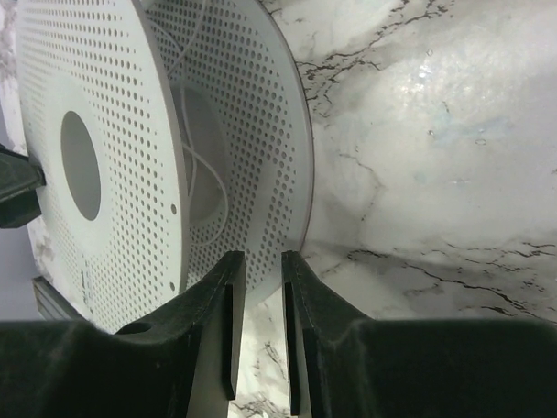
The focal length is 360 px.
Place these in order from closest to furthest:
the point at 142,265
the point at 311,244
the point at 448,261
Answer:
the point at 448,261 → the point at 142,265 → the point at 311,244

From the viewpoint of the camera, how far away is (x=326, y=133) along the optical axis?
0.493 feet

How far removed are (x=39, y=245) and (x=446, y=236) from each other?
2.147 ft

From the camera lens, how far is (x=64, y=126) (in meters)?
0.185

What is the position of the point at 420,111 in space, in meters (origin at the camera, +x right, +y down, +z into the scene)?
(0.048, -0.033, 0.122)

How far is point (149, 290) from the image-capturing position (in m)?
0.145

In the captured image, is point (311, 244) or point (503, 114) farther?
point (311, 244)

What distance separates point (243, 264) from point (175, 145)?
57 millimetres

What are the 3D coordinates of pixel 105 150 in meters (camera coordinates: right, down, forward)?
(-0.072, -0.024, 0.149)

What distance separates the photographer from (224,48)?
174 mm

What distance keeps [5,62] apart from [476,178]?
0.634 metres

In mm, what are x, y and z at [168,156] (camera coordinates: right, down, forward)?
(-35, -17, 115)

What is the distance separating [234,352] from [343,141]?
0.089m

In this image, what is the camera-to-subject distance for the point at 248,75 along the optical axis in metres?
0.170

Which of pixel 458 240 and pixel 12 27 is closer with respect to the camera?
pixel 458 240

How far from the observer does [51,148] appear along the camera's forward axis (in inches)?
8.06

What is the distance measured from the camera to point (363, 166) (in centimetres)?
14.1

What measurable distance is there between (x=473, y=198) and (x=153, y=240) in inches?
4.42

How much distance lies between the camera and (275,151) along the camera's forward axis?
0.168 m

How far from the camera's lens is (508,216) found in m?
0.109

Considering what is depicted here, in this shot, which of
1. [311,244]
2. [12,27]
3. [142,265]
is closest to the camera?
[142,265]

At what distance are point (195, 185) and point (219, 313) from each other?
126mm
